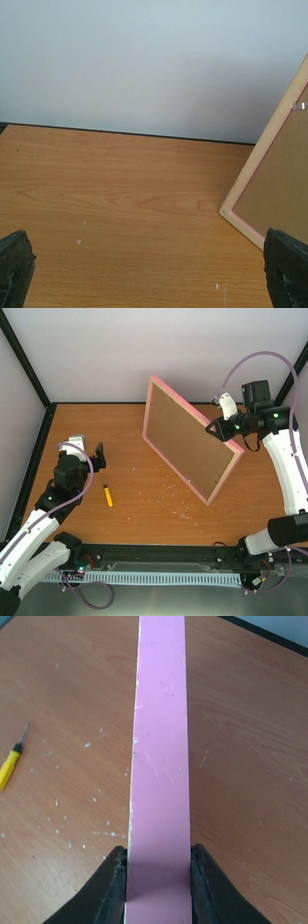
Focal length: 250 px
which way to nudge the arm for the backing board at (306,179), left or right Right.
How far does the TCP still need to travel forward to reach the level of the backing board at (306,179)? About 20.6cm.
